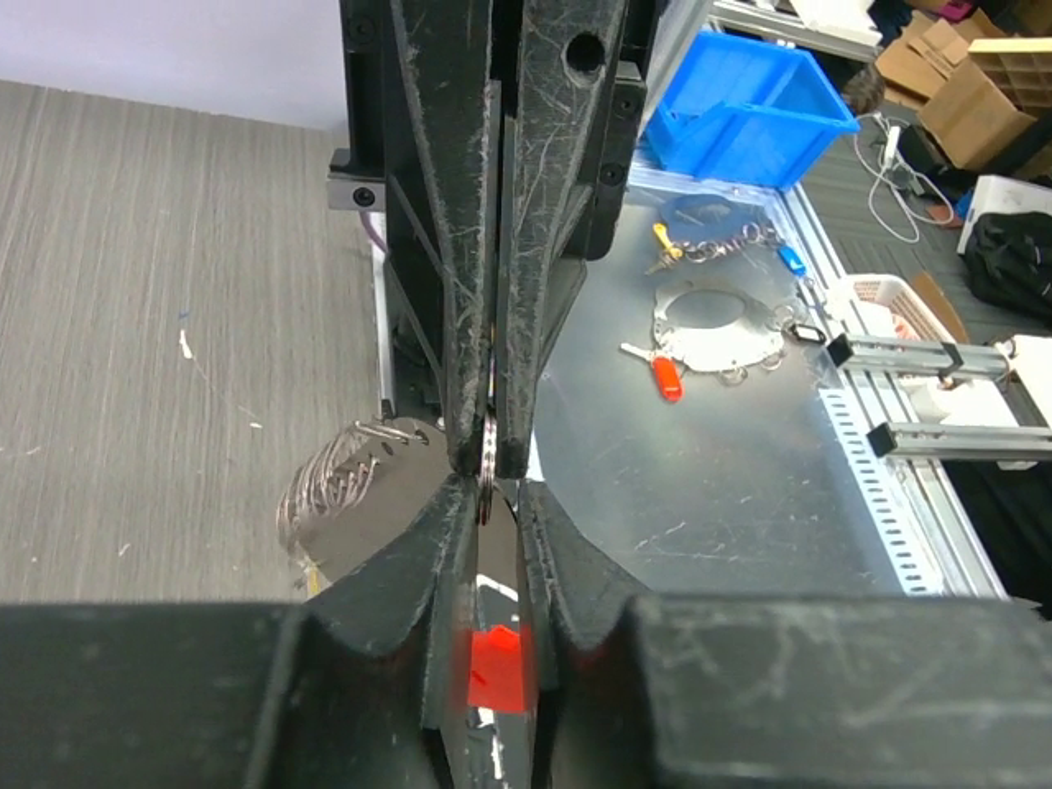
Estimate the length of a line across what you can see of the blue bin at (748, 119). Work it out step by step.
Physical size: about 18.3 cm
Edge pixels: (740, 181), (770, 45)
Apparent size = sqrt((770 - 740)^2 + (181 - 45)^2) = 139 px
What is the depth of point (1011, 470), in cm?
87.8
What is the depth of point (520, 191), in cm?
13.3
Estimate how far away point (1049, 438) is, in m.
0.786
